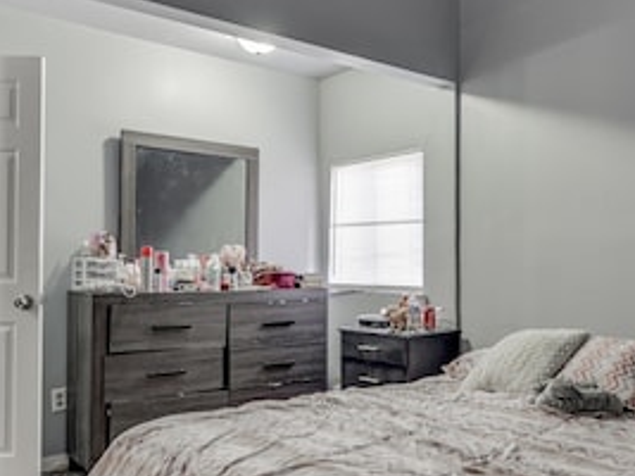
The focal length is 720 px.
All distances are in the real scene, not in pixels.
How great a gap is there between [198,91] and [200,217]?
83cm

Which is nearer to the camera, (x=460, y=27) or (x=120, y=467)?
(x=120, y=467)

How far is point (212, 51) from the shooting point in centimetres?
476

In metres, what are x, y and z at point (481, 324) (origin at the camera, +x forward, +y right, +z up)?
(3.87, 0.89, -0.47)

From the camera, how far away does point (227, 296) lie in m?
4.22

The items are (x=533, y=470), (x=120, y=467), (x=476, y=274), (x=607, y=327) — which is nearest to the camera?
(x=533, y=470)

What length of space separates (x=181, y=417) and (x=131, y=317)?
1.58m

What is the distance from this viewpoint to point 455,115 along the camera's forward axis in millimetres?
4067

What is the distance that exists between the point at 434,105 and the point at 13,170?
240cm

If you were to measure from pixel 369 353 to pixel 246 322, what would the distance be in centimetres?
86

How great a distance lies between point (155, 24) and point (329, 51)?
4.47 feet

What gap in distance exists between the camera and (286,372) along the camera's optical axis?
446 centimetres

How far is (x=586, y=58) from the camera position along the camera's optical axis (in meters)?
3.45

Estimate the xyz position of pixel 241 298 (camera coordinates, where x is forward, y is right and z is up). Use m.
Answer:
(4.28, -0.45, -0.36)

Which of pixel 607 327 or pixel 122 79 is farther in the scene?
pixel 122 79

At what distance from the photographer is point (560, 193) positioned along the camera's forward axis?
353cm

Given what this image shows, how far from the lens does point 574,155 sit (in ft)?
11.4

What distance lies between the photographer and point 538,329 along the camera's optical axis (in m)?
3.39

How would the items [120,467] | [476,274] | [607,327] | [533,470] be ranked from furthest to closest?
[476,274], [607,327], [120,467], [533,470]

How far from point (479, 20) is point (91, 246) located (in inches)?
99.1

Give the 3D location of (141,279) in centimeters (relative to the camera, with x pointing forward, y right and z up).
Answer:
(419, -102, -24)

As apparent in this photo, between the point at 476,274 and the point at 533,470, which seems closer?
the point at 533,470

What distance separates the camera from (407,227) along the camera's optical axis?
4661 millimetres
